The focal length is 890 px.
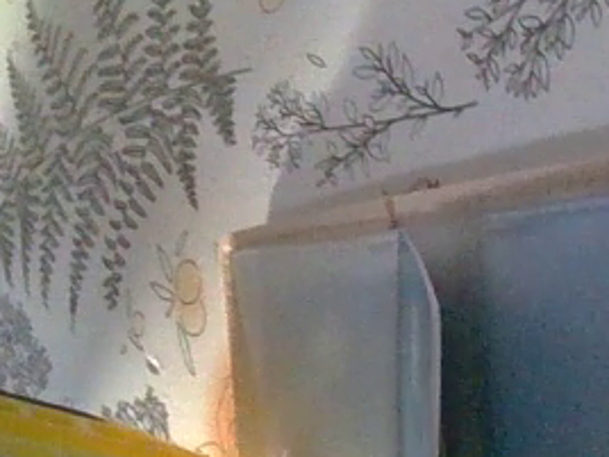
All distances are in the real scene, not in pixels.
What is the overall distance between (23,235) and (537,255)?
0.625ft

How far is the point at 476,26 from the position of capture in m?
0.142

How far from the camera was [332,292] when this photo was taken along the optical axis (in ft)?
0.517

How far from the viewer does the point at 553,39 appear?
5.13 inches

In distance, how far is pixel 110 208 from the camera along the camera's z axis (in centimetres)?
23.6

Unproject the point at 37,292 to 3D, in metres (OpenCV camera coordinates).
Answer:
(-0.076, 0.019, 0.269)

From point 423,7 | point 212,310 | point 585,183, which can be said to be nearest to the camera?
point 585,183

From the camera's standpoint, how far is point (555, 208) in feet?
0.411

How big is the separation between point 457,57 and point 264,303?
0.201 feet

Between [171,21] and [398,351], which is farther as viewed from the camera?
[171,21]

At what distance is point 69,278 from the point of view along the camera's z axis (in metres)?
0.253

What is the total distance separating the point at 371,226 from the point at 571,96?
4.6cm

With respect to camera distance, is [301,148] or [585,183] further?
[301,148]

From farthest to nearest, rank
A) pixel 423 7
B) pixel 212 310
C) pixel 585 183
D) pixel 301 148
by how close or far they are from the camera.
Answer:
1. pixel 212 310
2. pixel 301 148
3. pixel 423 7
4. pixel 585 183

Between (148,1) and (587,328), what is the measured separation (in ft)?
0.484

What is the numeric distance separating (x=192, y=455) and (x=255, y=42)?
8.6cm

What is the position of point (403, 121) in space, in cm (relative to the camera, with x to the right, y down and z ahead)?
(1.7, -1.9, 15.5)

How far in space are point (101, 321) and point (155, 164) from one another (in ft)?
0.154

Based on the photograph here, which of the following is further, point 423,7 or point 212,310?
point 212,310

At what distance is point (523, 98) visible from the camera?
13.4 centimetres

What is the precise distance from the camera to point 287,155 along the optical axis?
0.180 m

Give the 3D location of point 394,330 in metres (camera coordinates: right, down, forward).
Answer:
(0.015, 0.017, 0.144)

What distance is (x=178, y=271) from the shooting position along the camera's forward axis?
0.688 feet
